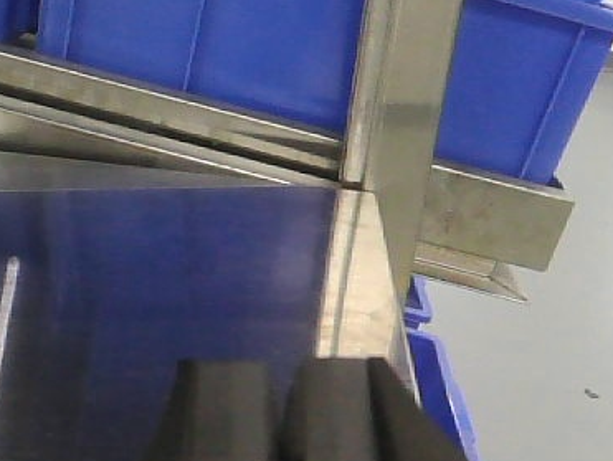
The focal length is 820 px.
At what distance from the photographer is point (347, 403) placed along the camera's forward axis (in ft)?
0.337

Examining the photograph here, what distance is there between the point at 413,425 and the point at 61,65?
58.6 cm

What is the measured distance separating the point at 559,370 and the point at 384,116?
177.0 centimetres

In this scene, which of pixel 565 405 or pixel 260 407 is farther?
pixel 565 405

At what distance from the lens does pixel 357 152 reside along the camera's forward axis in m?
0.618

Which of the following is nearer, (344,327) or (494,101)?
(344,327)

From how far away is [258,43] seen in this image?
0.650 meters

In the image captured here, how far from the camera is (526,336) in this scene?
2.336 m

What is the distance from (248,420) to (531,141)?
0.647 metres

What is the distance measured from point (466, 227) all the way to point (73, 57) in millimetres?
359

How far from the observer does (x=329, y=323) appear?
43.4cm

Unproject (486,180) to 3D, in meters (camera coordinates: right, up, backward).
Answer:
(0.150, 0.042, -0.687)

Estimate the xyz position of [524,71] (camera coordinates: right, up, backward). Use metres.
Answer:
(0.179, 0.131, -0.675)

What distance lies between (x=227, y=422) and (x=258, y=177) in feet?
1.697

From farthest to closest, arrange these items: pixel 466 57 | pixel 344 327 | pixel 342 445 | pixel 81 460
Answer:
1. pixel 466 57
2. pixel 344 327
3. pixel 81 460
4. pixel 342 445

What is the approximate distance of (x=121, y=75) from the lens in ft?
2.188

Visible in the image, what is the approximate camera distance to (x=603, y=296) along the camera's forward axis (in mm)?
2641

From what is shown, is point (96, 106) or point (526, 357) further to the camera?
point (526, 357)

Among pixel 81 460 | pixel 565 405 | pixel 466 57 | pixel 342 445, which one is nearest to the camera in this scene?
pixel 342 445

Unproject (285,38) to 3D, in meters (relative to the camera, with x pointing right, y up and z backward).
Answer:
(-0.017, 0.153, -0.646)

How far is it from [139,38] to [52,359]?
0.365m

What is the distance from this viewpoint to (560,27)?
660mm

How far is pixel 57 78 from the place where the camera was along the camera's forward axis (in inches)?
24.60
